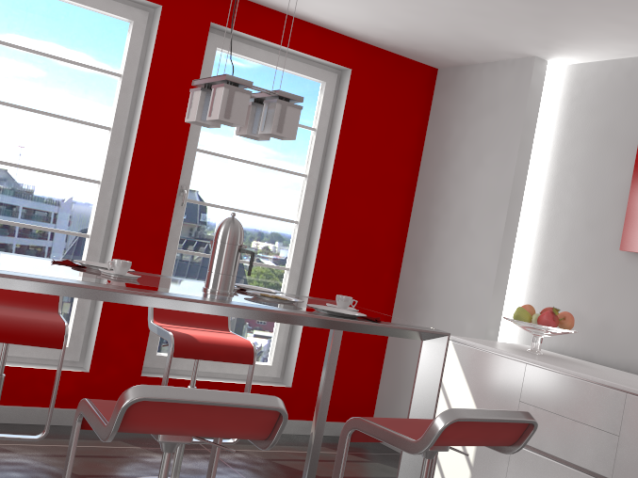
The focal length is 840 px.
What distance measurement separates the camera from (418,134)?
5.75 m

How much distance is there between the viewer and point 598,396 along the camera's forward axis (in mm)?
3598

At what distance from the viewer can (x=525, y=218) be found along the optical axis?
5.11 meters

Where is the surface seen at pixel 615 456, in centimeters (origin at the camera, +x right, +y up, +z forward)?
(125, -92, 348)

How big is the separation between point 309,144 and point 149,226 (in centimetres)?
122

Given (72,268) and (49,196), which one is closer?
(72,268)

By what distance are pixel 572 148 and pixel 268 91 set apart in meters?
2.59

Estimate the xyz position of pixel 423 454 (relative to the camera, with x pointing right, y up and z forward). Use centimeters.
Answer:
(32, -65, 253)

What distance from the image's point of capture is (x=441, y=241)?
5.45m

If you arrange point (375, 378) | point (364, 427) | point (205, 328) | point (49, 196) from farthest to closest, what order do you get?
point (375, 378) → point (49, 196) → point (205, 328) → point (364, 427)

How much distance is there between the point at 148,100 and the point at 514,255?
238 cm

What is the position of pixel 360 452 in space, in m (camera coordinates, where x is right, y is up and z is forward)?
(0.26, -1.34, 5.27)

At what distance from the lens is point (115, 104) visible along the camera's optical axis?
190 inches

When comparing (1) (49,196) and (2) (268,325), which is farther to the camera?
(2) (268,325)

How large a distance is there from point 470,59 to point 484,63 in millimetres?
96

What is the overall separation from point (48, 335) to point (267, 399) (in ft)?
5.30

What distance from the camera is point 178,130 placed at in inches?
192

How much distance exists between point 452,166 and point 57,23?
2.55 meters

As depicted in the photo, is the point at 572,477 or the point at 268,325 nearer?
the point at 572,477

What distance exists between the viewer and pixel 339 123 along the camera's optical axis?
5.45 metres

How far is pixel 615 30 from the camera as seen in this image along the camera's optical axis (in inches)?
165

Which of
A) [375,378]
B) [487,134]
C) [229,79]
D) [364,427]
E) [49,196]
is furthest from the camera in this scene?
[375,378]

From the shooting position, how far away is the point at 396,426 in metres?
2.47
